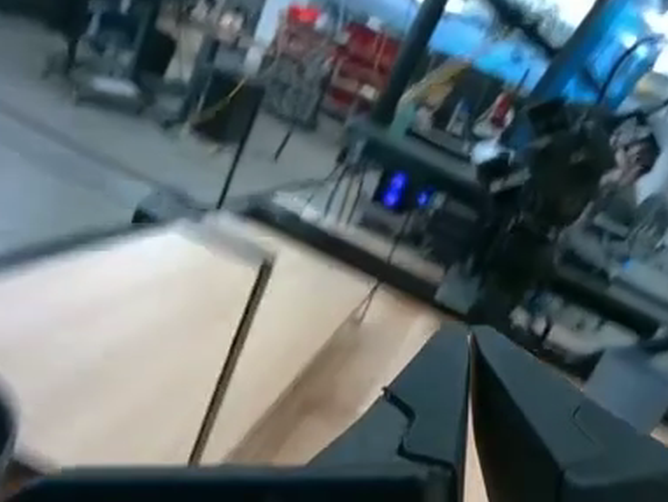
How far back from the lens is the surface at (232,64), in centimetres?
about 425.8 centimetres
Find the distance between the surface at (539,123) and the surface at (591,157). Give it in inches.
about 3.7 inches
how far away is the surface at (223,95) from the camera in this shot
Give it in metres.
about 4.274 metres
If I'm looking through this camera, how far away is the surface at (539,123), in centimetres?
about 58.2 centimetres
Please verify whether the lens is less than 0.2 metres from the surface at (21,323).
nope
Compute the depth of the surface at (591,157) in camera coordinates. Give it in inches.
about 24.6 inches
